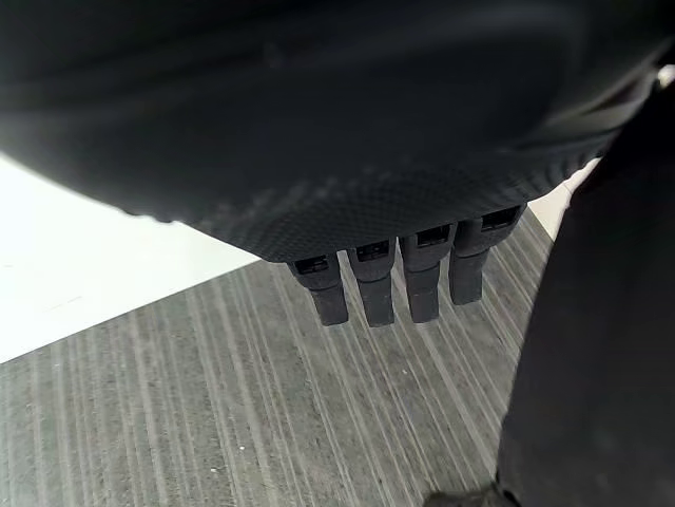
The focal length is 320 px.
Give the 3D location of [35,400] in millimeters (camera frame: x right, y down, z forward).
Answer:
(-529, 225, 524)

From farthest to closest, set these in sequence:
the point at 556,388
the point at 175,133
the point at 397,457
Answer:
the point at 397,457
the point at 556,388
the point at 175,133

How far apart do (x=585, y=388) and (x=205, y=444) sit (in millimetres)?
581

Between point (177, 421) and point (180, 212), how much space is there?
0.575 meters

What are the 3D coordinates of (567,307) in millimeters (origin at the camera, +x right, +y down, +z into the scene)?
(47, 9, 69)

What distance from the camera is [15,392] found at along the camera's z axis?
52.6cm

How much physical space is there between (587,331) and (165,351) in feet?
2.024

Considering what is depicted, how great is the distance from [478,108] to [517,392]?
0.222 feet

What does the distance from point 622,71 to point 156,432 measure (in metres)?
0.655

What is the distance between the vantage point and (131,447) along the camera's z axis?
0.507m

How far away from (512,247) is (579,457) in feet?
1.847

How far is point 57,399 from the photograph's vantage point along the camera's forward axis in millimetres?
525

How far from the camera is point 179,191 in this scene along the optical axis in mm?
60

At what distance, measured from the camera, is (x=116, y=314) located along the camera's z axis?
0.571 meters

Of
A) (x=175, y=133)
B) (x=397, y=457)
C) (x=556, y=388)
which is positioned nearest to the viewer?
(x=175, y=133)

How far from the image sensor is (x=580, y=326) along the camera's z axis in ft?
0.218

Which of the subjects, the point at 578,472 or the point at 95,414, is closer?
the point at 578,472

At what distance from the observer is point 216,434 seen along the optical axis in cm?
50.5

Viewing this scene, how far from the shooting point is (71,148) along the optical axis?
0.158 feet

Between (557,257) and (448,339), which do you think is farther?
(448,339)

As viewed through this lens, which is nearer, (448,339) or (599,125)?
(599,125)

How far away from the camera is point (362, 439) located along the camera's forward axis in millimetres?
492

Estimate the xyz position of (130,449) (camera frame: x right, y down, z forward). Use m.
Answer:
(-0.354, 0.292, 0.506)
